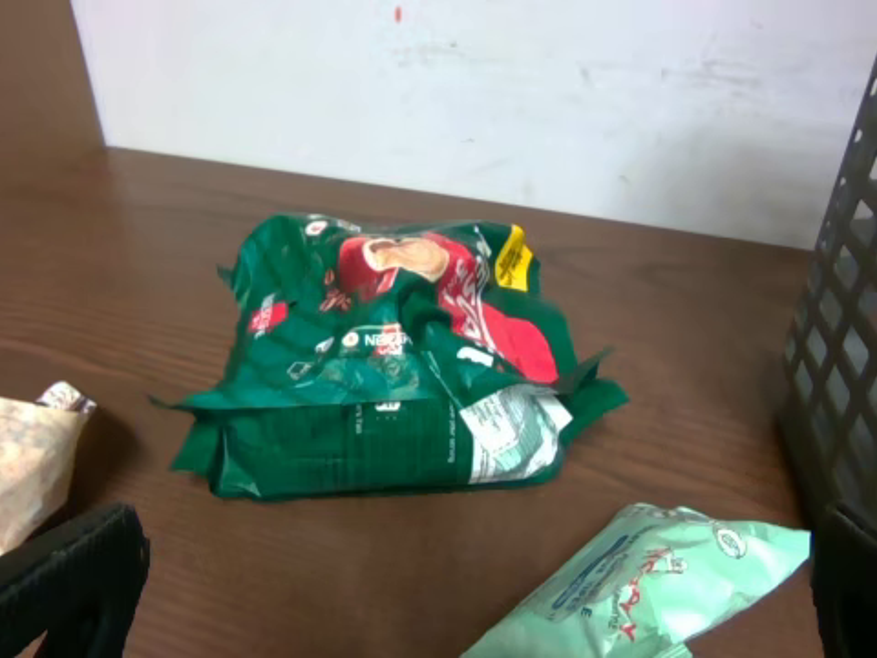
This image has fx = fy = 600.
**With depth held fixed, what translation aligns the gripper with the pale green packet at (673, 569)? Use a full sentence.**
Depth aside, aligning with the pale green packet at (673, 569) needs a move of 8.8 cm right and 10.0 cm down.

**How far apart sideways are the gripper tips and the green Nescafe bag at (404, 384), and in what direction? Use a full sentence.**
For the fingers to line up with the green Nescafe bag at (404, 384), the hand should shift 1.2 cm left.

**What is the depth gap between the gripper fingertips and the pale green packet at (673, 569), along the approach direction only? Use a full sentence.**
The axial distance from the jaws to the pale green packet at (673, 569) is 8.4 cm.

**Along the gripper's pointing direction, how far is the fingertip plane from the green Nescafe bag at (404, 384)? Use a full sentence.**
In the pointing direction, the distance still to close between the jaws and the green Nescafe bag at (404, 384) is 16.5 cm.

